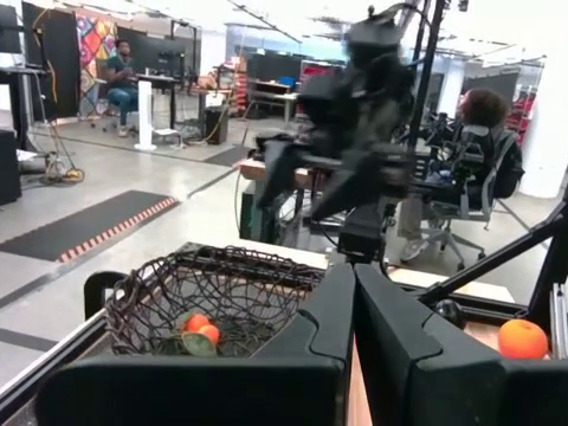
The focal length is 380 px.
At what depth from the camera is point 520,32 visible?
14.281 ft

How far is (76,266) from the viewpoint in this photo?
2.441m

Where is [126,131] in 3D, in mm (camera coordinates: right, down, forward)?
(-2356, -1217, 6023)

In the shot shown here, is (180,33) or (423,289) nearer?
(423,289)

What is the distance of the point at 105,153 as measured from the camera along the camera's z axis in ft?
16.185

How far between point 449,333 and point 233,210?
356.4cm

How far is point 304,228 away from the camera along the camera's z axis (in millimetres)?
2877

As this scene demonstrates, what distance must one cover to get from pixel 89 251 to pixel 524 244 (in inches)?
102.98

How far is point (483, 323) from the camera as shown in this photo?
0.701 m

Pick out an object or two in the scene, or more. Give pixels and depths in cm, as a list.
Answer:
- chair [486,191]: 220.3 cm

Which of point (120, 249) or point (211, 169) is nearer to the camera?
point (120, 249)

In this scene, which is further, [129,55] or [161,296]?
[129,55]

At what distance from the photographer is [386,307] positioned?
0.075 meters

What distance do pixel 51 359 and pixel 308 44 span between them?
5.281 meters

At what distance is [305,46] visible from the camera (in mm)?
5182

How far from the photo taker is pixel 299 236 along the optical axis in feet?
9.240

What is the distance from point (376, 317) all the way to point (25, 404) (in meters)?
0.550

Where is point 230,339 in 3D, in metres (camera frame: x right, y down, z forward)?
(-0.082, 0.195, 0.602)
